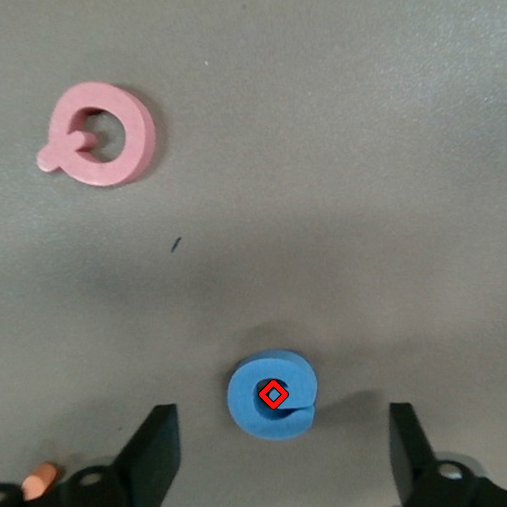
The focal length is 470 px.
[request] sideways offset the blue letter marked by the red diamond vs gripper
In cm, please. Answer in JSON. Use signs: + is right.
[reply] {"right_cm": -0.3}
